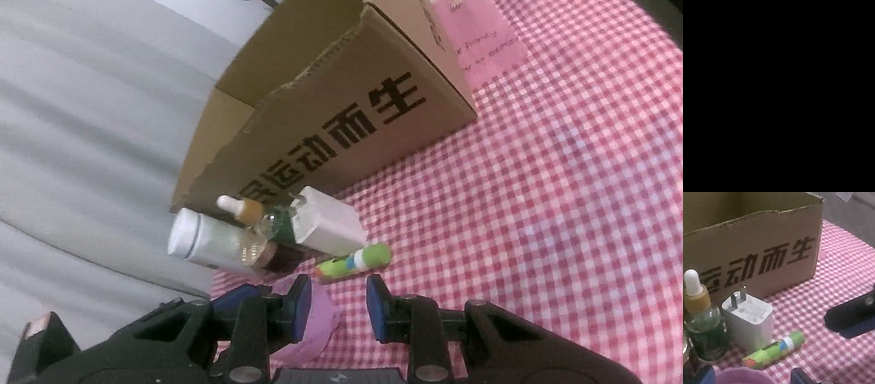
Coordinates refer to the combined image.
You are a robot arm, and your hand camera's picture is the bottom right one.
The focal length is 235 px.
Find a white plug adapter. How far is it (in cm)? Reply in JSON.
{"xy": [749, 318], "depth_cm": 20.0}
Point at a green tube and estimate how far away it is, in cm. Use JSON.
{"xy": [774, 350], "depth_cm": 21.5}
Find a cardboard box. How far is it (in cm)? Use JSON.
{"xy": [702, 243], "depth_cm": 18.7}
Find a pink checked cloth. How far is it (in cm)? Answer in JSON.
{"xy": [861, 286], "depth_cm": 29.4}
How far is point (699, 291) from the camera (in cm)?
17.2
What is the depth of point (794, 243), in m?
0.246
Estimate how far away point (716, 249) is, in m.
0.200
